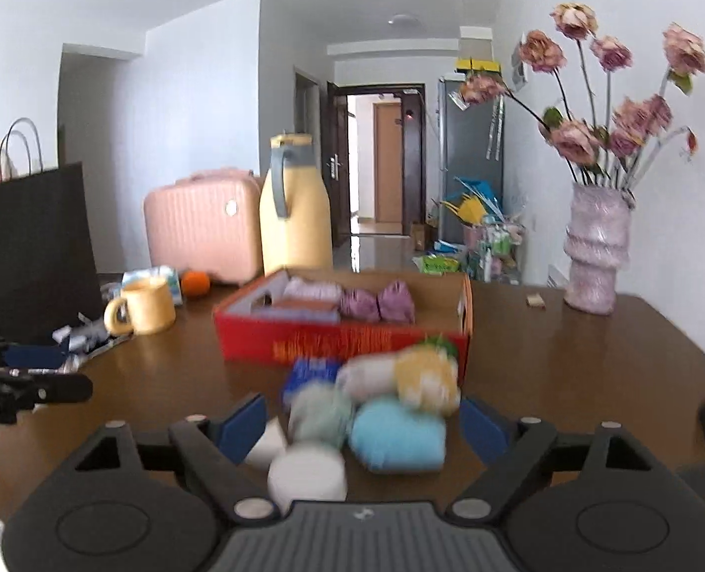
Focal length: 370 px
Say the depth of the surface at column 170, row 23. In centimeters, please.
About 258.8 cm

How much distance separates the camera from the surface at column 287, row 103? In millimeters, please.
About 3270 mm

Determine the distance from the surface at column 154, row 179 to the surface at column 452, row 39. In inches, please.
About 146.8 in

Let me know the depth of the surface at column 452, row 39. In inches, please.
About 145.7 in

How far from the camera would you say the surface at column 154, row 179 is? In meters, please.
About 3.115 m

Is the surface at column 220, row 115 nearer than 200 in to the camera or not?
Yes

